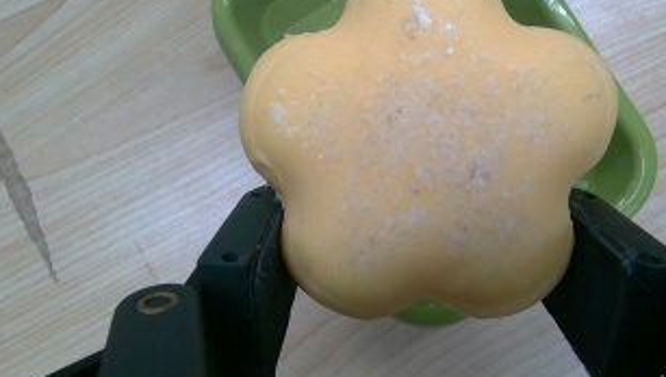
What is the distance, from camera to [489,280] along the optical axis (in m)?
0.078

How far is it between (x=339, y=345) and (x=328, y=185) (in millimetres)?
107

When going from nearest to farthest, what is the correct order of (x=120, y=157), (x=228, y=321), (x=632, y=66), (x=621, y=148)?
(x=228, y=321)
(x=621, y=148)
(x=632, y=66)
(x=120, y=157)

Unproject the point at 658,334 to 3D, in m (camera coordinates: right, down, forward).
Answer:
(0.052, 0.023, 0.070)

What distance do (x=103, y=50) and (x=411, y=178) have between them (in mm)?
160

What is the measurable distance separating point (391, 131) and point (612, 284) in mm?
43

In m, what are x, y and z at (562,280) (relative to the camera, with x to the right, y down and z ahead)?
(0.045, 0.018, 0.087)

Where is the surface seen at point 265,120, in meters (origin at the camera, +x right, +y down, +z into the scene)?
(-0.011, -0.011, 0.080)

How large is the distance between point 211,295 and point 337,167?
0.029 metres

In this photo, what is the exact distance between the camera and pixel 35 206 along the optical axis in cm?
18.9

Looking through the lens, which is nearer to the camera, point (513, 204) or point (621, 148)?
point (513, 204)

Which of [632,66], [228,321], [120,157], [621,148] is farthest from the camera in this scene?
[120,157]

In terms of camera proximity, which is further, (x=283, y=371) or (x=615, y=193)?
(x=283, y=371)

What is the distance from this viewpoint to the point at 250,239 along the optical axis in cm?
8.0

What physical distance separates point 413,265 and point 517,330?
0.106 m

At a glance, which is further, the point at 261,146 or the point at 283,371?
the point at 283,371

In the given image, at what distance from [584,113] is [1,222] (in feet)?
0.680

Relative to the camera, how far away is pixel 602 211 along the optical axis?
3.33 inches

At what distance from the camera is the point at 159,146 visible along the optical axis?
0.184 m

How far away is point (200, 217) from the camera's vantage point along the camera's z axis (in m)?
0.179

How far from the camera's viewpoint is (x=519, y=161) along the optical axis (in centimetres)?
7.5

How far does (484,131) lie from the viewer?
7.5 cm

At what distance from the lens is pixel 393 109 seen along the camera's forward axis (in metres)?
0.077
